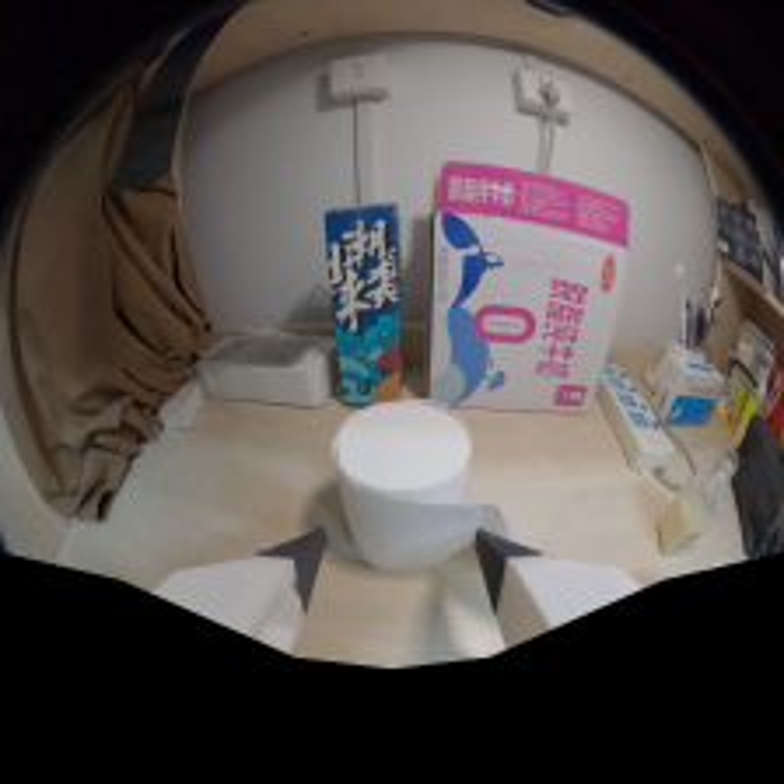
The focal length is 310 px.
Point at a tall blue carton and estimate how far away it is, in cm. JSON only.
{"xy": [365, 302], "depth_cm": 30.3}
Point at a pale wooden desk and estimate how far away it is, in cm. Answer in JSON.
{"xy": [211, 498], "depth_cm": 25.9}
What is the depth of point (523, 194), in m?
0.222
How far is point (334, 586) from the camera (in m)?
0.195
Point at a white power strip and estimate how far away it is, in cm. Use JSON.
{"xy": [635, 421], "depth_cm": 28.9}
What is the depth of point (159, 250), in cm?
26.3
